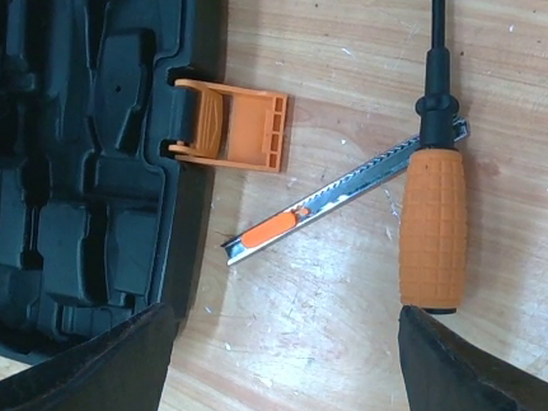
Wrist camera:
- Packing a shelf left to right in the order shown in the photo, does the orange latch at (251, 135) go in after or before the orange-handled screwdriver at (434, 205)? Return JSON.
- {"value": "before"}
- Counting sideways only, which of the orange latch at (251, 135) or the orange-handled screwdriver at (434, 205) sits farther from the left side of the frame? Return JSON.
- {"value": "the orange-handled screwdriver"}
